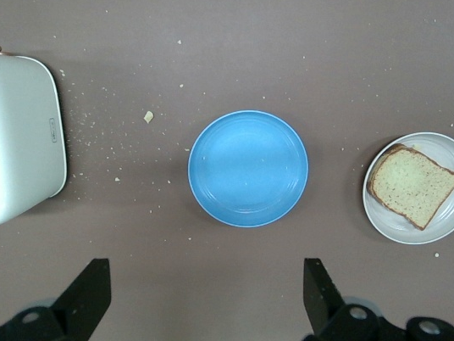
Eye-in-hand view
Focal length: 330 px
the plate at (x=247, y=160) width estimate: 19.9 cm
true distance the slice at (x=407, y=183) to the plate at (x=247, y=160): 27.5 cm
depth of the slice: 55.4 cm
